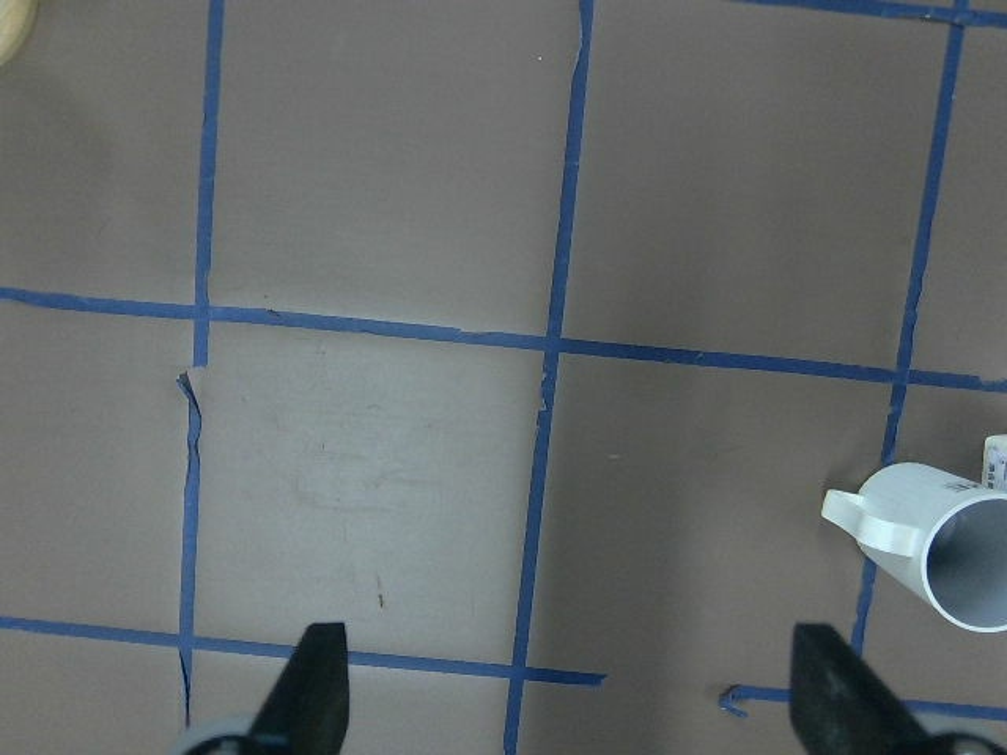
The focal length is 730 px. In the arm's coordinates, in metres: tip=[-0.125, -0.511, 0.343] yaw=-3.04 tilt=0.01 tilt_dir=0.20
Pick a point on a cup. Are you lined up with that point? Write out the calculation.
Cup: at (924, 522)
Where the gripper would land: (530, 410)
Gap right in the image ≈ 0.227 m
Gap up in the image ≈ -0.054 m
Image right, in the arm's axes = (cos(yaw), sin(yaw)) = (cos(-3.04), sin(-3.04)) = (-0.995, -0.101)
Image up, in the arm's axes = (-sin(yaw), cos(yaw)) = (0.101, -0.995)
Move = gap right × image right + gap up × image up = 0.227 × (-0.995, -0.101) + (-0.054) × (0.101, -0.995) = (-0.231, 0.031) m
New position = tip + move = (-0.125, -0.511) + (-0.231, 0.031) = (-0.356, -0.480) m
Length of the move = √((-0.231)² + 0.031²) = 0.233 m
Lined up (within 0.02 m)? 0.233 ≥ 0.02, so no
